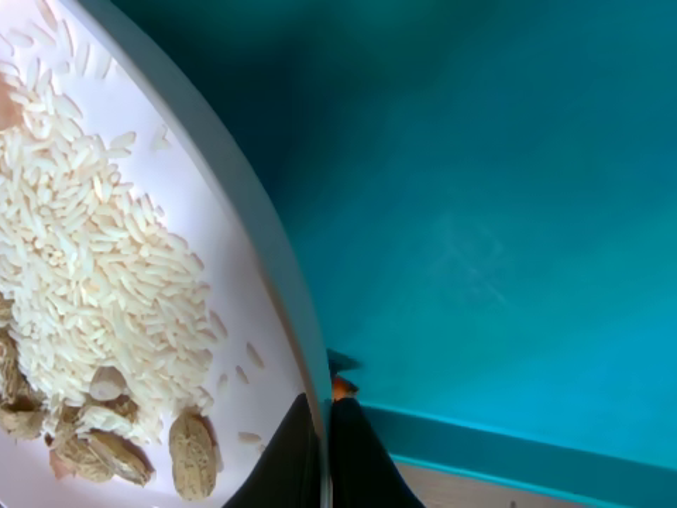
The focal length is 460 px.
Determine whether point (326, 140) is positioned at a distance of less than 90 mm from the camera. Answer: no
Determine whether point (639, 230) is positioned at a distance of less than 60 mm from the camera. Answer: no
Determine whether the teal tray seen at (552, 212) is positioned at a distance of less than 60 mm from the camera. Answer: no
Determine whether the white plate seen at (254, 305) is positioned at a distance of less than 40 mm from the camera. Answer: no
